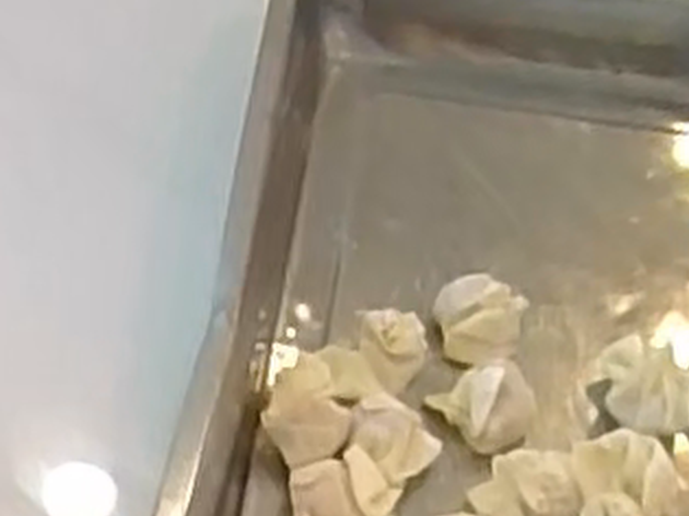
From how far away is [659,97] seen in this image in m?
0.558

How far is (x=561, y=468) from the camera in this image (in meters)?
0.449

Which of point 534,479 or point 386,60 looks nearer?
point 534,479

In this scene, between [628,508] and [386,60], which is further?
[386,60]

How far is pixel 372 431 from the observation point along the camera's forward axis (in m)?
0.444

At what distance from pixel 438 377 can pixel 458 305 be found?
0.088ft

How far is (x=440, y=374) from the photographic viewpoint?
19.23 inches

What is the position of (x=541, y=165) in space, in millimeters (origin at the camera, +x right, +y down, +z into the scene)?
(79, -38, 560)

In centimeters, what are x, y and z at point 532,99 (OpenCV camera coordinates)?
(7.6, -6.5, 56.4)

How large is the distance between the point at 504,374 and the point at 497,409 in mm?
12

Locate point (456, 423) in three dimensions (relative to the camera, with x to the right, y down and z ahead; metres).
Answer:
(0.037, 0.056, 0.463)

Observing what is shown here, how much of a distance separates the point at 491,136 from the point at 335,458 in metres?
0.180

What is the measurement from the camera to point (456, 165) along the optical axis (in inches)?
22.08

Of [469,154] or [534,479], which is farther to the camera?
[469,154]

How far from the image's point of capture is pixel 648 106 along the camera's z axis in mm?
559

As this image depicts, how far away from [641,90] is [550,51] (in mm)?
39

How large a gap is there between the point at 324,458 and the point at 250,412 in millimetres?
33

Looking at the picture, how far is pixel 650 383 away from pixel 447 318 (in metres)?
0.072

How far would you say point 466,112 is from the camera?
563mm

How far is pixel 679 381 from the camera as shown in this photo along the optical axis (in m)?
0.465

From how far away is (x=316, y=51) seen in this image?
54.9cm
